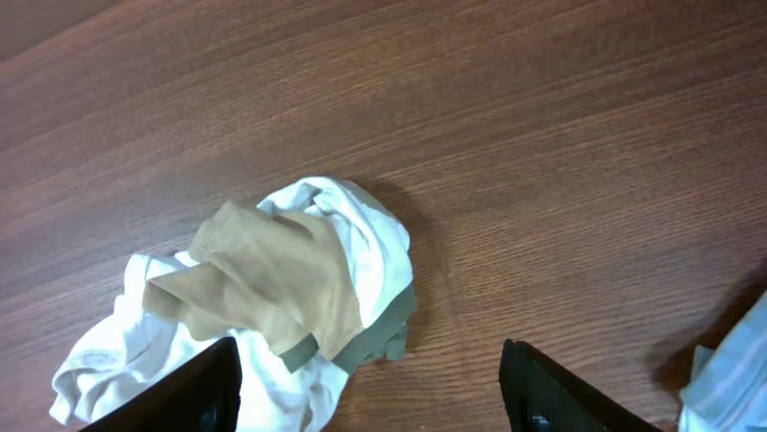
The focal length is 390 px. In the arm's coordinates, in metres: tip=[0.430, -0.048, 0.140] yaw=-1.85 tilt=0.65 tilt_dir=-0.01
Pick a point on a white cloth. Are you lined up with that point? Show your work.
White cloth: at (137, 346)
Going straight down, the gripper lands at: (429, 317)
Offset right in the picture ≈ -0.188 m
Offset up in the picture ≈ -0.020 m
Picture right, in the arm's axes = (cos(yaw), sin(yaw)) = (cos(-1.85), sin(-1.85)) = (-0.276, -0.961)
Picture up, in the arm's axes = (-sin(yaw), cos(yaw)) = (0.961, -0.276)
Move = offset right × picture right + offset up × picture up = -0.188 × (-0.276, -0.961) + (-0.020) × (0.961, -0.276) = (0.033, 0.186) m
New position = tip + move = (0.430, -0.048) + (0.033, 0.186) = (0.463, 0.138) m
Distance to move = √(0.033² + 0.186²) = 0.189 m
Lined up (within 0.02 m)? 0.189 ≥ 0.02, so no
